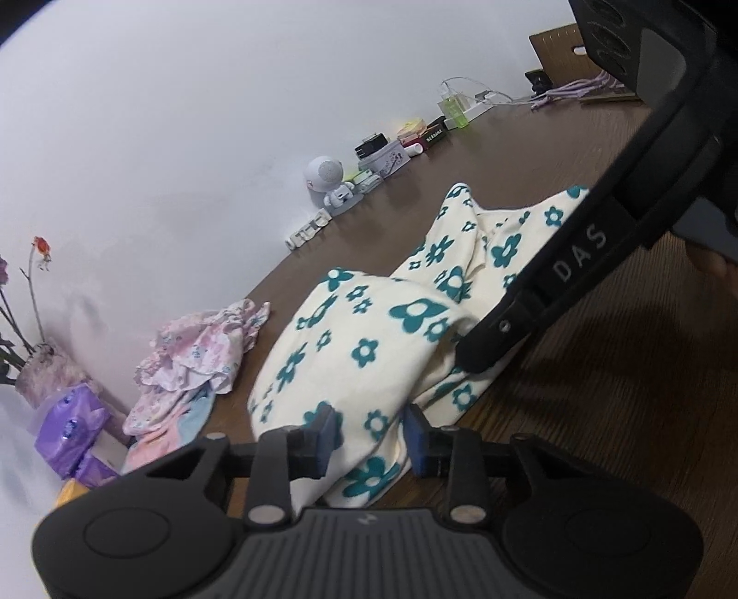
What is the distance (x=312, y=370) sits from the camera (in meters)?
0.188

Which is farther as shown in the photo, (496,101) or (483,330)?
(496,101)

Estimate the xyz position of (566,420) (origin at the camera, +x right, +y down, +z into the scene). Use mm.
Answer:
(91, 39, 135)

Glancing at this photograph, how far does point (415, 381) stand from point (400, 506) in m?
0.063

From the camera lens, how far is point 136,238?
53.6 centimetres

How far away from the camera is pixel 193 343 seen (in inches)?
15.09

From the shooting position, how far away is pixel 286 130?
656mm

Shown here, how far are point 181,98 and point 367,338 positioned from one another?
714 millimetres

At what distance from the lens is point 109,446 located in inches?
15.50

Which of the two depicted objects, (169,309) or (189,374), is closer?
(189,374)

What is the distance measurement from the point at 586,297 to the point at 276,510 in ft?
0.645

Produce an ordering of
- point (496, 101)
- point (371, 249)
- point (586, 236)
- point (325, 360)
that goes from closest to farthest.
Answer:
1. point (586, 236)
2. point (325, 360)
3. point (371, 249)
4. point (496, 101)

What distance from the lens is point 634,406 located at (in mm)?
116

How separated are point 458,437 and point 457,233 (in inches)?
8.24

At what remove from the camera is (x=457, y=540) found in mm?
52

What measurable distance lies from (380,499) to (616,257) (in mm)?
150

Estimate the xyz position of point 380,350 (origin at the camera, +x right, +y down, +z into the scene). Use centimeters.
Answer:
(0.6, 0.8, 16.9)

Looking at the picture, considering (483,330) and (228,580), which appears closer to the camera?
(228,580)

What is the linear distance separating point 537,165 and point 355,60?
0.673m

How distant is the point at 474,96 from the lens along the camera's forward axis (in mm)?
785

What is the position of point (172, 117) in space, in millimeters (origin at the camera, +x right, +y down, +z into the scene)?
(-402, -446, 513)

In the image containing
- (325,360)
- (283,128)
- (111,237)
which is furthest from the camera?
(283,128)

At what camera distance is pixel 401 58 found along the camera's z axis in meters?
0.760
